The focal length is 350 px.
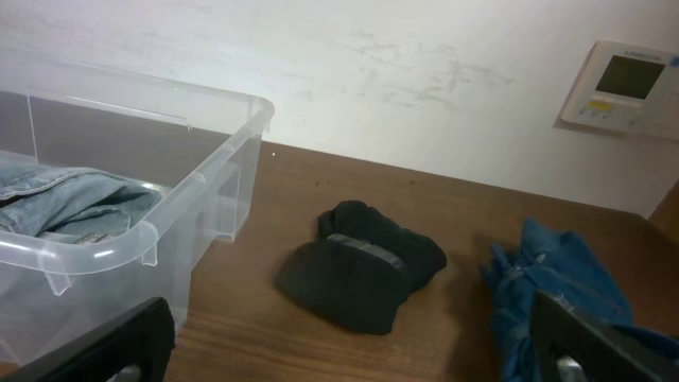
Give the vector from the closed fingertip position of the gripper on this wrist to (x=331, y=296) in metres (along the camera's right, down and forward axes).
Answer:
(-0.004, 0.055, 0.195)

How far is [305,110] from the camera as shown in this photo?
0.61 m

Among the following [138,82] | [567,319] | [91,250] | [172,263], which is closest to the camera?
[567,319]

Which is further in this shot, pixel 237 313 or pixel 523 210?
pixel 523 210

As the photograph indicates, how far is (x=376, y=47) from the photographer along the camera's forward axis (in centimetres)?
55.0

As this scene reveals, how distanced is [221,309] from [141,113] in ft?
0.78

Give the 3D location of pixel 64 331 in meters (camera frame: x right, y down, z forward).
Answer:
(-0.153, 0.080, 0.192)

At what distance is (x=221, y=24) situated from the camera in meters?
0.55

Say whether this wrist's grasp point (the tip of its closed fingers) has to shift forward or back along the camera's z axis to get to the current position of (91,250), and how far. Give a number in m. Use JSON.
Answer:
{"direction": "forward", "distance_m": 0.055}

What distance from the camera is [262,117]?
1.079 feet

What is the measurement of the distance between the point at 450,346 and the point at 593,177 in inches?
20.72

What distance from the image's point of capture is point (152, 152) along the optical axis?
1.321ft

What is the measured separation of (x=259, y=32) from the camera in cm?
55.1

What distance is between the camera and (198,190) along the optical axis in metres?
0.20

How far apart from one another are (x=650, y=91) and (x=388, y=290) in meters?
0.59

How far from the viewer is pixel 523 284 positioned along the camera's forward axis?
0.992 feet

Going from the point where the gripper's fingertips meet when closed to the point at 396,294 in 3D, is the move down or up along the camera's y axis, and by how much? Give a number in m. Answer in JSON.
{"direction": "down", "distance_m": 0.054}

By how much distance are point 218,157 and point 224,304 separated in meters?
0.14

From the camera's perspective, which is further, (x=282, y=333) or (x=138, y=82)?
(x=138, y=82)

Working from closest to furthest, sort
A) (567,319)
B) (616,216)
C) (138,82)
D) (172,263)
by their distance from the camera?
(567,319)
(172,263)
(138,82)
(616,216)

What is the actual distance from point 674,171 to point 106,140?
90.9 cm

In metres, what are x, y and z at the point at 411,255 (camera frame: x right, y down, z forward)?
(0.075, 0.066, 0.346)

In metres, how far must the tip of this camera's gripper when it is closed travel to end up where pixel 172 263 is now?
0.17

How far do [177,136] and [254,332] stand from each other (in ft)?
0.78

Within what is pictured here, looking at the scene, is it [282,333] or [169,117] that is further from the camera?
[169,117]

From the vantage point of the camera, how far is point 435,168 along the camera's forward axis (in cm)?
64.2

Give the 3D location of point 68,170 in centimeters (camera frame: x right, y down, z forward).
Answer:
(-27.2, -2.0, 34.6)
